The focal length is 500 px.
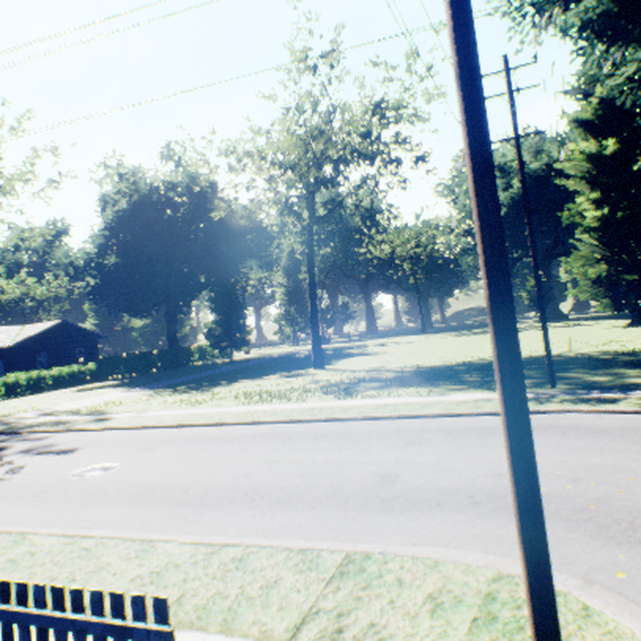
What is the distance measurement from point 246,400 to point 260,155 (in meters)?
23.0

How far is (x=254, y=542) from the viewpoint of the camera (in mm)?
7387

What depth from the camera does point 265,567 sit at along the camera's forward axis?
6.58m

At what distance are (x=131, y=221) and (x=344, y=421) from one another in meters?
41.9

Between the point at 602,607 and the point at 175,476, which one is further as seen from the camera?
the point at 175,476

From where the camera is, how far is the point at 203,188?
180 feet

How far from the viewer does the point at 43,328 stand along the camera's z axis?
2004 inches

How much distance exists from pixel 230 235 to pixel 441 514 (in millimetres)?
55007

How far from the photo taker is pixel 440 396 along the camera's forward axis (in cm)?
1823

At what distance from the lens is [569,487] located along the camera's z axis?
8.40 metres

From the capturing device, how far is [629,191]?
4587 centimetres

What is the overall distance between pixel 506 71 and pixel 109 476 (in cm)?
1826

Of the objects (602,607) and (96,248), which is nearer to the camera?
(602,607)

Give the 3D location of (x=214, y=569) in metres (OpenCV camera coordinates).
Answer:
(-1.37, 3.18, 6.69)

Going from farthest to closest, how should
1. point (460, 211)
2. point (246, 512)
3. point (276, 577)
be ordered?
1. point (460, 211)
2. point (246, 512)
3. point (276, 577)

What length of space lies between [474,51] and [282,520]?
7237 mm

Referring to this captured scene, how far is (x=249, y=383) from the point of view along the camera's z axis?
31.4m

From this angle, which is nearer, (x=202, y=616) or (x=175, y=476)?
(x=202, y=616)

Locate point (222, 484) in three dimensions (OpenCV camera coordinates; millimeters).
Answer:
(-2061, 3385, 10741)

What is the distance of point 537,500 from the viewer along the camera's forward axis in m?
4.00

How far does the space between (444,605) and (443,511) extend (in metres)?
2.77

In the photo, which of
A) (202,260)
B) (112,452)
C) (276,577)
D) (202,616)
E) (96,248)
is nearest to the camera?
(202,616)

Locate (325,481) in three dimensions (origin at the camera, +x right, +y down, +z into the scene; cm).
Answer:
(7, 314, 1019)
